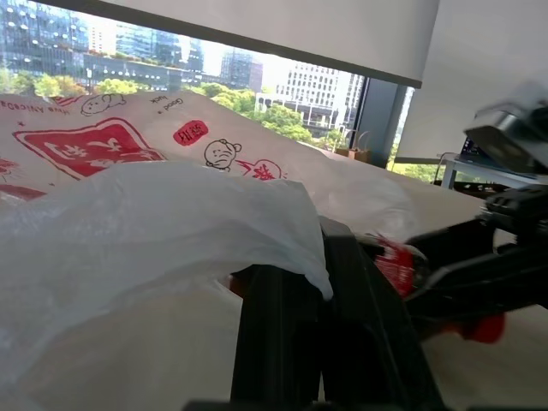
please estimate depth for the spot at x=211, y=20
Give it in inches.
26.4 inches.
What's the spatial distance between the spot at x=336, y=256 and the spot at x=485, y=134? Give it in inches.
5.7 inches.
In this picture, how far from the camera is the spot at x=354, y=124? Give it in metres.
1.090 metres.
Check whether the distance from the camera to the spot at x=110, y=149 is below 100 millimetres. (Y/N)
N.
